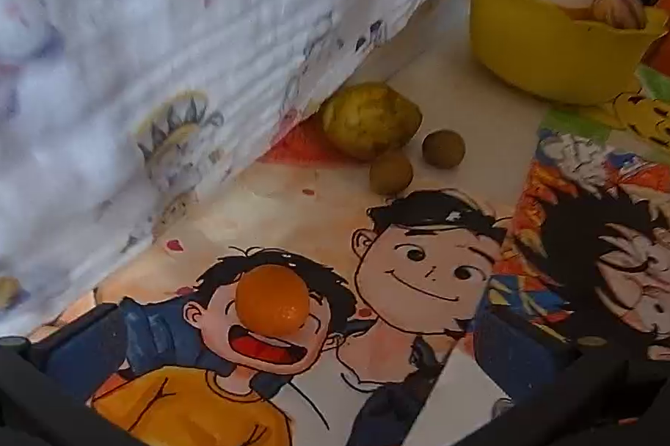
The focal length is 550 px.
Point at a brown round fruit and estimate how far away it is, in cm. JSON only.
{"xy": [391, 172], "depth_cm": 32.7}
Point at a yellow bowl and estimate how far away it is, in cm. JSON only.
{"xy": [546, 53], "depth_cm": 41.7}
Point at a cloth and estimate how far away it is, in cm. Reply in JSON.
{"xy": [179, 411], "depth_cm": 19.8}
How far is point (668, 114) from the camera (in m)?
0.481
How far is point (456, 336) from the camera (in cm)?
24.3
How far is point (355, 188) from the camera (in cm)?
33.5
